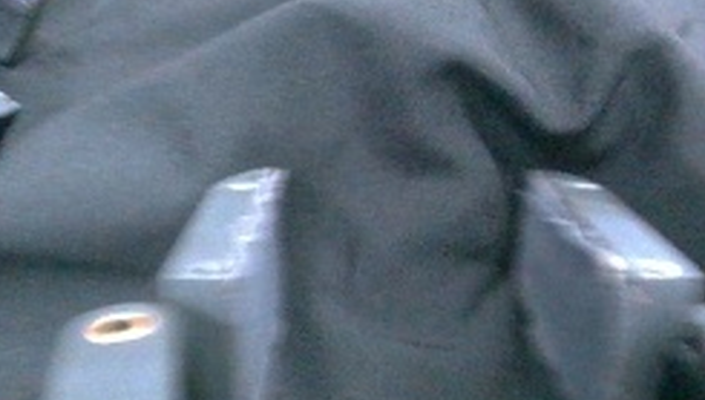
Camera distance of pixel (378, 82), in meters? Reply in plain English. Measured from the camera, pixel (378, 82) is 0.134 m away.
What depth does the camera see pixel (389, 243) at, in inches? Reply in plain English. Measured from the camera, pixel (389, 243) is 4.8 in away.
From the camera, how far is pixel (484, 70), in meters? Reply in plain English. Pixel (484, 70) sits 0.127 m from the camera.
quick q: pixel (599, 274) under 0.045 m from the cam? no
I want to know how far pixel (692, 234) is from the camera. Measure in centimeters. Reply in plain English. Pixel (692, 234) lies at roughly 10.7 cm from the camera.
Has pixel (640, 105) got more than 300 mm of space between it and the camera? no
